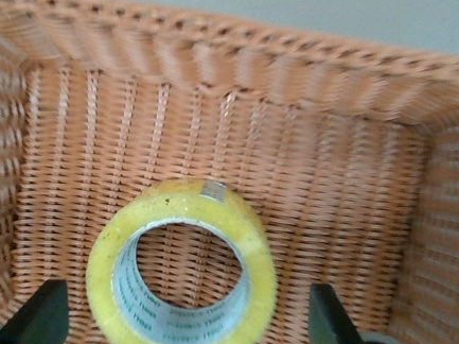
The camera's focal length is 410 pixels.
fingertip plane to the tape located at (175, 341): 82 mm
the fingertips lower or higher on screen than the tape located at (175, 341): higher
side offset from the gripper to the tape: 14 mm to the left
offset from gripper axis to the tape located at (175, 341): 14 mm to the left, 63 mm down
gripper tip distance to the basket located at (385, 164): 179 mm
